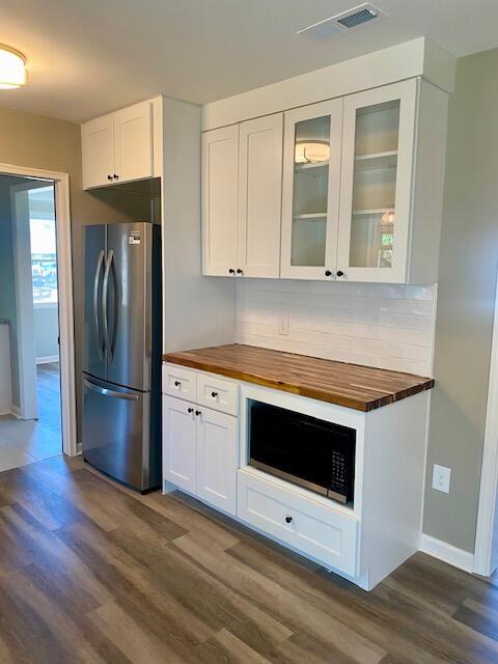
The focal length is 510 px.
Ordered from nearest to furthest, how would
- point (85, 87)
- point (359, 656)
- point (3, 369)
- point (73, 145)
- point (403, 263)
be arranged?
point (359, 656), point (403, 263), point (85, 87), point (73, 145), point (3, 369)

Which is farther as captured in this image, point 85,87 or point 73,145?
point 73,145

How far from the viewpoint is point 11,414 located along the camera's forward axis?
16.5 ft

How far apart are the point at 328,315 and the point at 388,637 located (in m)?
1.68

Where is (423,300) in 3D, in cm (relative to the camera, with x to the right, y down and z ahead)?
(90, -16, 265)

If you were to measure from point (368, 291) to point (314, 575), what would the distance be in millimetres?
1516

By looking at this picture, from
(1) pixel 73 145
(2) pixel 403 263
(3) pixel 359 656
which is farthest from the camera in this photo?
(1) pixel 73 145

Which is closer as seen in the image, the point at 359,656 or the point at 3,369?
the point at 359,656

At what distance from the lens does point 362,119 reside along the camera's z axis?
2.52m

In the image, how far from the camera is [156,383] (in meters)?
3.30

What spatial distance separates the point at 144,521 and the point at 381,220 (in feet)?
7.05

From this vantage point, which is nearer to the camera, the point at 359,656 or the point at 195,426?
the point at 359,656

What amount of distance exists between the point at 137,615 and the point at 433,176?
7.95 ft

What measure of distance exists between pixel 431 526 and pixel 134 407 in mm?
1891

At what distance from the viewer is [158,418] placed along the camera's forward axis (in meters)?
3.35

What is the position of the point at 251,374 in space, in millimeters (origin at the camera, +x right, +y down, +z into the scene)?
(14, 220, 2684)

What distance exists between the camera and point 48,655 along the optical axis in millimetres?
2010

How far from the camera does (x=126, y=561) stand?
103 inches

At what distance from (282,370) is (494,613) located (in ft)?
4.82

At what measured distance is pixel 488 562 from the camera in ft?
8.27

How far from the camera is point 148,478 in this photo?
334cm

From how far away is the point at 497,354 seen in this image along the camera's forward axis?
7.88ft

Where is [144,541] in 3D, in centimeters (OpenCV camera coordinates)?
(-57, 115, 281)
